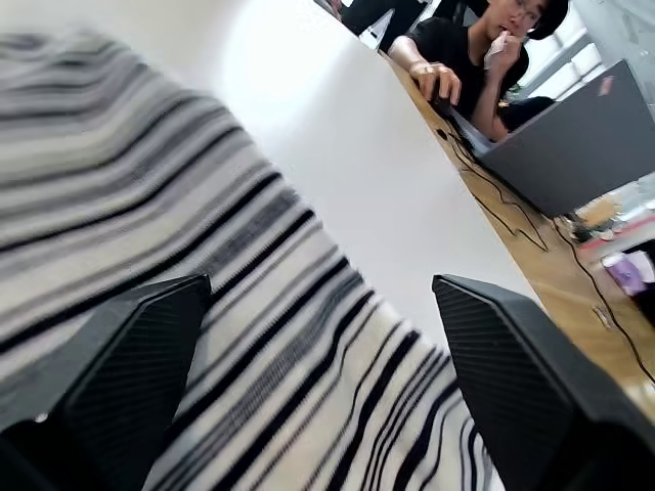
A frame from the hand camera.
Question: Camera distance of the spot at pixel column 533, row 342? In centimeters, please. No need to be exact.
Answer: 6 cm.

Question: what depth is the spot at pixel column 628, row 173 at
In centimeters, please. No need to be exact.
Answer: 63 cm.

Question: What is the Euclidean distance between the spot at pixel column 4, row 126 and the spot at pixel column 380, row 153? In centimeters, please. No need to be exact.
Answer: 28 cm.

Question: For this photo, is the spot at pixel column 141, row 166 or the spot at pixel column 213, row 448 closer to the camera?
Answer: The spot at pixel column 213, row 448.

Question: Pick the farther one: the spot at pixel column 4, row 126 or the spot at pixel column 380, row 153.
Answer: The spot at pixel column 380, row 153.

